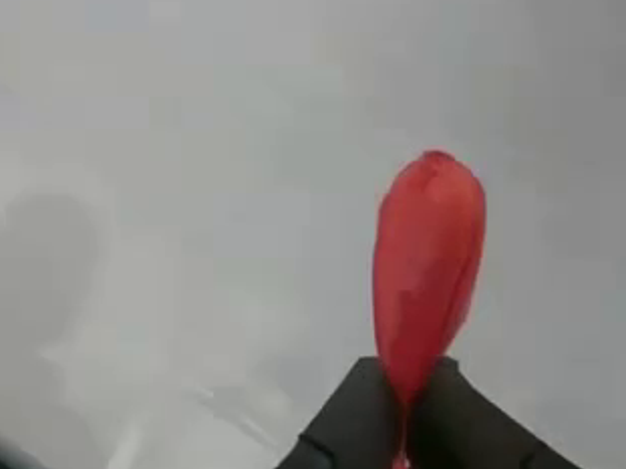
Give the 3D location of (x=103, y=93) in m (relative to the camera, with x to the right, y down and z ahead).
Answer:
(-0.053, -0.036, 0.170)

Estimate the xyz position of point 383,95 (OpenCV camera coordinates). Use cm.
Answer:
(1.6, -3.1, 14.6)

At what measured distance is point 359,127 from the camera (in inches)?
5.94

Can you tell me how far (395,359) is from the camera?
9.5 centimetres

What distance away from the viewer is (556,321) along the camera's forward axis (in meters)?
0.154

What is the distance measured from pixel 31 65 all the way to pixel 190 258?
2.53 inches

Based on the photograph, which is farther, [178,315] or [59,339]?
[59,339]

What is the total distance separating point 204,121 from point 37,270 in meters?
0.082

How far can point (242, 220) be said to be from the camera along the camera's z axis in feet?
0.565

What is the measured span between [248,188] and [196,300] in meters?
0.041

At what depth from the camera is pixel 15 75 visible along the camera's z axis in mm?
177

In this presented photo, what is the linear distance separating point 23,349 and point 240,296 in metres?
0.090

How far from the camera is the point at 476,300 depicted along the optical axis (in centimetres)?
15.9

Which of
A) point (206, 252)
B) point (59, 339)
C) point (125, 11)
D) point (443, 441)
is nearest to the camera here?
point (443, 441)

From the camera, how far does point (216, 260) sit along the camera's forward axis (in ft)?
0.592

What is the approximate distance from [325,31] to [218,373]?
0.107m

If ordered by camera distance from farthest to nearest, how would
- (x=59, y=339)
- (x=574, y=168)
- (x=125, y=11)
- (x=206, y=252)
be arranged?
(x=59, y=339), (x=206, y=252), (x=125, y=11), (x=574, y=168)

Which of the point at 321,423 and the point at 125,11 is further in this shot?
the point at 125,11

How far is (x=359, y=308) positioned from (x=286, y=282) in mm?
21

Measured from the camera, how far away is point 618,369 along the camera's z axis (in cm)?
15.4

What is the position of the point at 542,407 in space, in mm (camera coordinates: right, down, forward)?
(60, 45, 165)

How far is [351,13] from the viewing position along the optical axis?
0.141 meters

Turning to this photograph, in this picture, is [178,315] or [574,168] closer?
[574,168]
